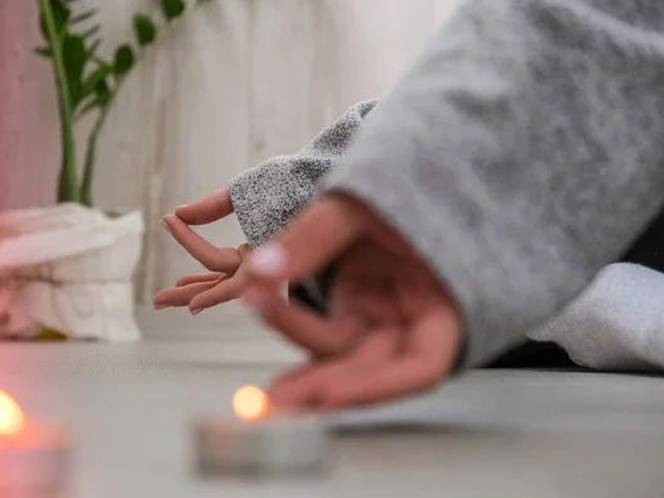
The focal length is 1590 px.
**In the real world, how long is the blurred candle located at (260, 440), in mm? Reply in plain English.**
39 millimetres, roughly.

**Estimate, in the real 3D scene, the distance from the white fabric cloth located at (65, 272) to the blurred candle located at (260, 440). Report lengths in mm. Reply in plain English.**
About 1001 millimetres.

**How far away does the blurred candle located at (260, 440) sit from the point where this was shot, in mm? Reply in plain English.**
Estimated at 467 millimetres.

